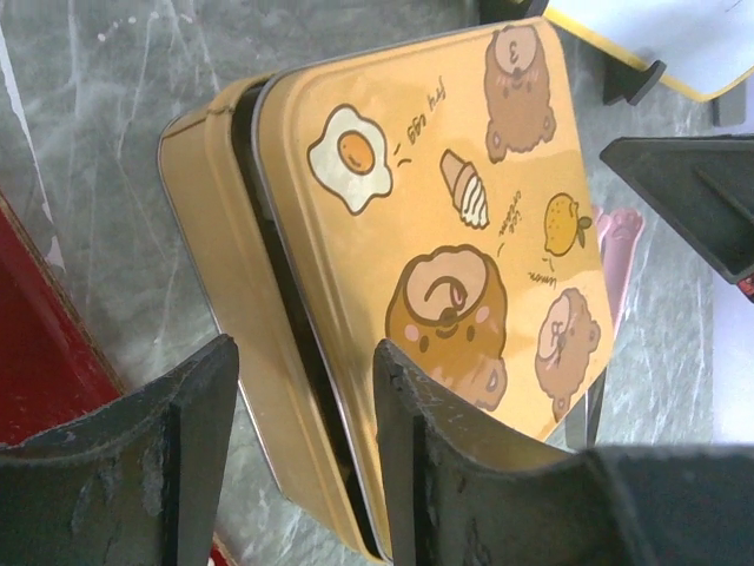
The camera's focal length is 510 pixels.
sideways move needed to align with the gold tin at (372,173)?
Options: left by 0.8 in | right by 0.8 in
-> right by 0.8 in
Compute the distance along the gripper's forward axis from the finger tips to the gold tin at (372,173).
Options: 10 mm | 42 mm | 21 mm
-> 42 mm
